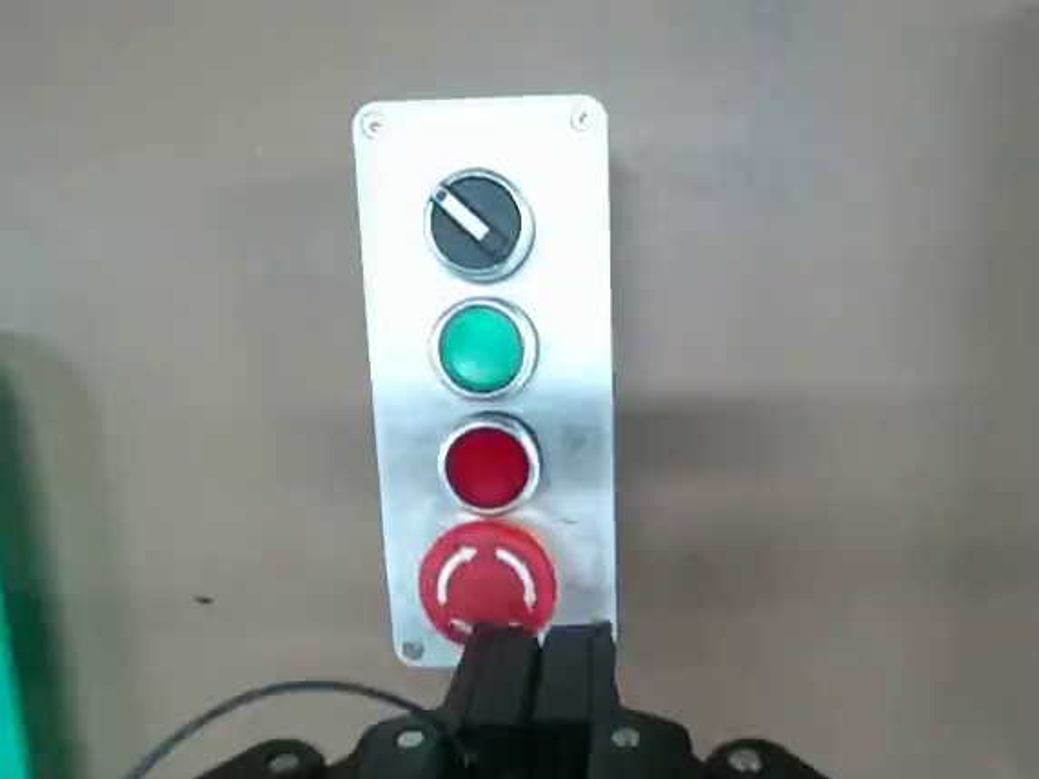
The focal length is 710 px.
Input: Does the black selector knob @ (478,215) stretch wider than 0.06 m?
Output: No
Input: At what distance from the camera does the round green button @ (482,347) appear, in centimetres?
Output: 19.1 cm
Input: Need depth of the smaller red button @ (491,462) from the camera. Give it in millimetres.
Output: 195 mm
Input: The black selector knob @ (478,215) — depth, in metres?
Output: 0.184 m
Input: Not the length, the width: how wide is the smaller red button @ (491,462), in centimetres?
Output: 2.7 cm
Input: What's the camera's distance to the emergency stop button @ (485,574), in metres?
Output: 0.193 m
